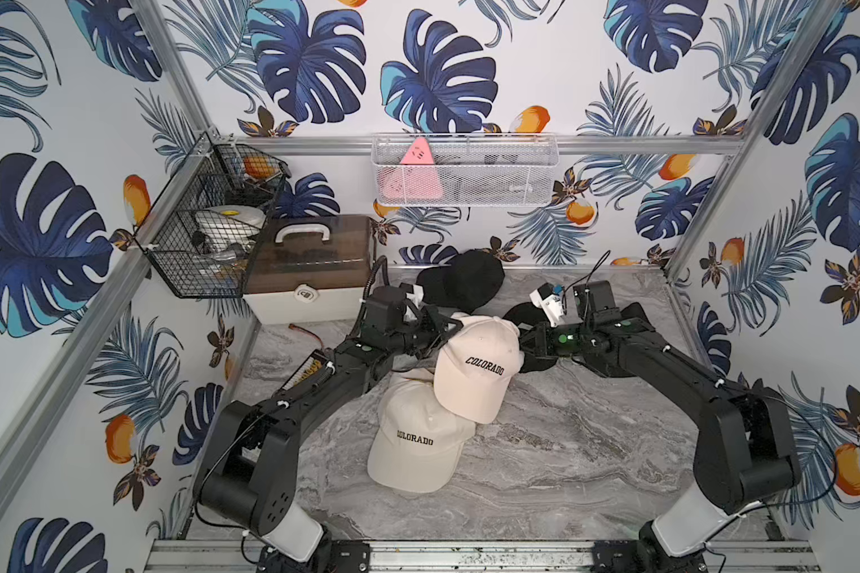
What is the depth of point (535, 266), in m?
1.285
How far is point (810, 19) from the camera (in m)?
0.762
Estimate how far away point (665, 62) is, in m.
0.829
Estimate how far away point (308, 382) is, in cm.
55.6
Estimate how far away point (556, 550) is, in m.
0.790
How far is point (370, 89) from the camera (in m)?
0.867
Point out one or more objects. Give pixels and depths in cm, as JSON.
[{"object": "white bowl in basket", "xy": [236, 229], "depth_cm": 81.8}, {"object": "aluminium base rail", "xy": [168, 568], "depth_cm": 77.9}, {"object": "white box brown lid", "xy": [300, 263], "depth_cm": 112.6}, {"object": "black wire basket", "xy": [204, 240], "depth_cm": 85.4}, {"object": "pink triangle card", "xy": [415, 178], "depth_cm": 90.5}, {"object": "black cap at back", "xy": [464, 283], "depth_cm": 112.6}]
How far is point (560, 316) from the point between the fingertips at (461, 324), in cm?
19.5
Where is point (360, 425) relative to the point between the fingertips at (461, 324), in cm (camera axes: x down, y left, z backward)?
22.6, 22.2, -8.3
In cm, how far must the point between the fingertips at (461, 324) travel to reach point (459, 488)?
33.2
